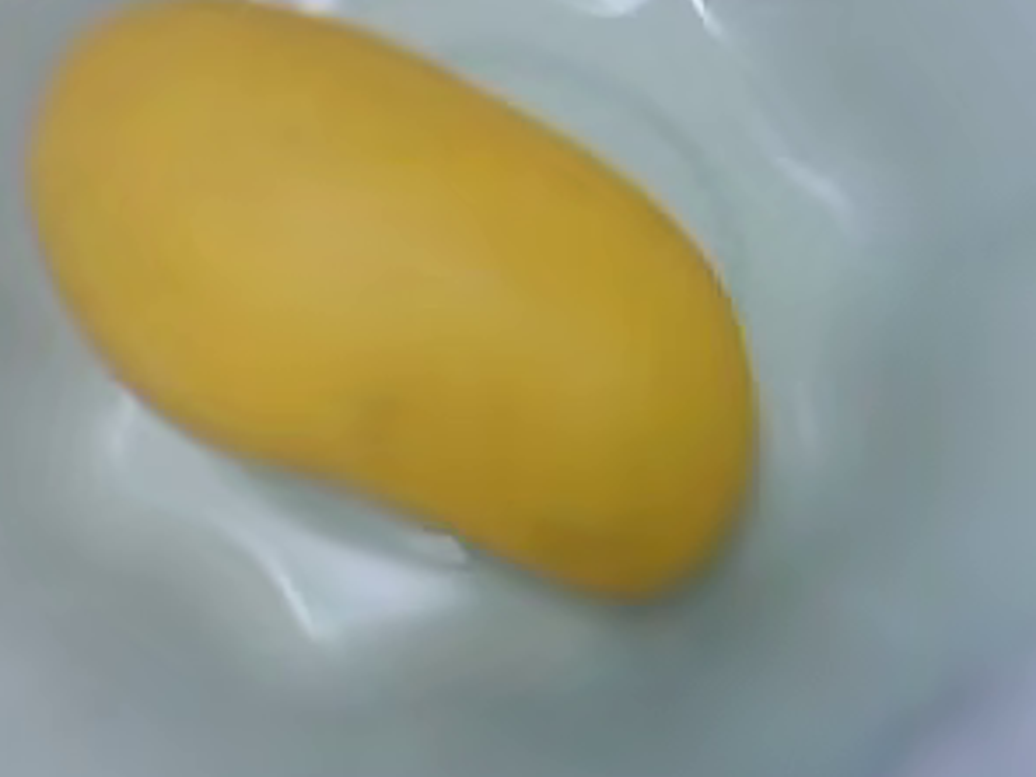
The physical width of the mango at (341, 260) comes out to 58 mm.
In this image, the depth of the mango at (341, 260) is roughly 223 mm.
